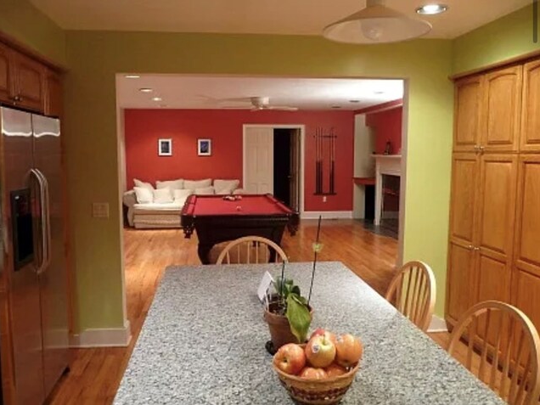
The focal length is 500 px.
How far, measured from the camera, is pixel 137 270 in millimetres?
6254

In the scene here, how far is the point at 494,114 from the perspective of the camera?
11.2 ft

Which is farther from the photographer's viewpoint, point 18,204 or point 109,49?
point 109,49

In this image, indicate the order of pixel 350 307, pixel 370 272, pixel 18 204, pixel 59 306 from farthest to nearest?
pixel 370 272 > pixel 59 306 > pixel 18 204 > pixel 350 307

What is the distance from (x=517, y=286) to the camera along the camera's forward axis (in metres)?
3.17

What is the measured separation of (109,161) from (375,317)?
256cm

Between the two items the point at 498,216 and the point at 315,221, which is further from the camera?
the point at 315,221

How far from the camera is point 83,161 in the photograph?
12.2ft

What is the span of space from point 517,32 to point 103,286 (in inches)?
134

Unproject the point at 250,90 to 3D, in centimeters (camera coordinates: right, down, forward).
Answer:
(-28, -164, 726)

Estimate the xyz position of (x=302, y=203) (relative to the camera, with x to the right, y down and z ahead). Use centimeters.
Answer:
(73, 2, 1101)

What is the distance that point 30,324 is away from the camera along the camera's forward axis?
2.59 m

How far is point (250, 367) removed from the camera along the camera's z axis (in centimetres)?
142

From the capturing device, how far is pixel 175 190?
10164 mm

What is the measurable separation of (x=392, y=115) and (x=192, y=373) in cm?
930

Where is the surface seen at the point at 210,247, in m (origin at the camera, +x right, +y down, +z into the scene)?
(-0.64, 0.49, 5.39)

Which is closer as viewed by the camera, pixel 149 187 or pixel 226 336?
pixel 226 336

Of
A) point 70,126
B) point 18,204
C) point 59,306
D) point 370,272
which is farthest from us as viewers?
point 370,272

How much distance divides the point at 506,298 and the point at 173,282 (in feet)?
7.41

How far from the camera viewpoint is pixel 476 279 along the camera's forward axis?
144 inches

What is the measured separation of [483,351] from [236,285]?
1.08 m

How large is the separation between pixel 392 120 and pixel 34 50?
319 inches

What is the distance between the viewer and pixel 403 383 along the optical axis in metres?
1.33
